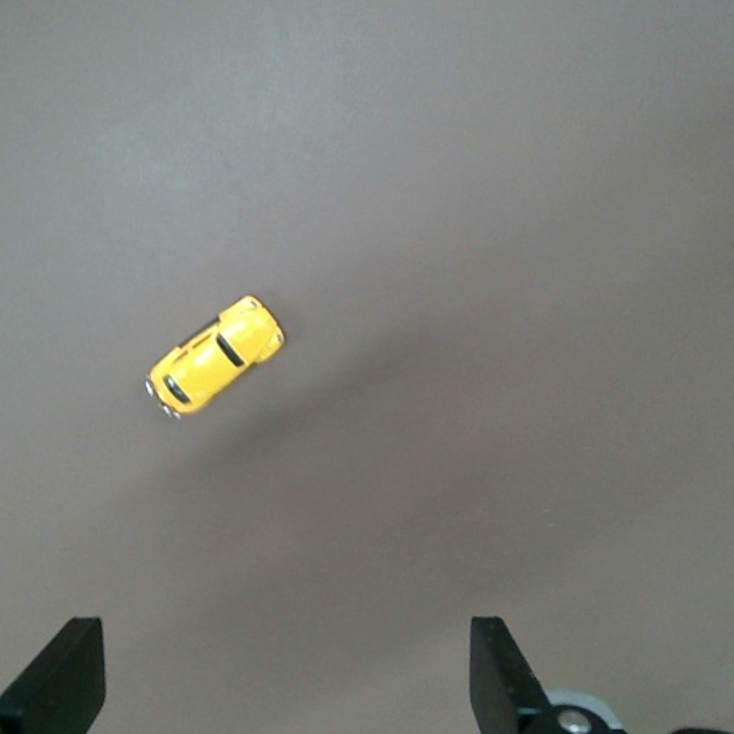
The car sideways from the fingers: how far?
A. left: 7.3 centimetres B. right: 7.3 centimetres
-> A
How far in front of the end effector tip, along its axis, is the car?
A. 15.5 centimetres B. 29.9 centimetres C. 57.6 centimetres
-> B
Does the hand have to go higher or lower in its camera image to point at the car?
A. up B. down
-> A
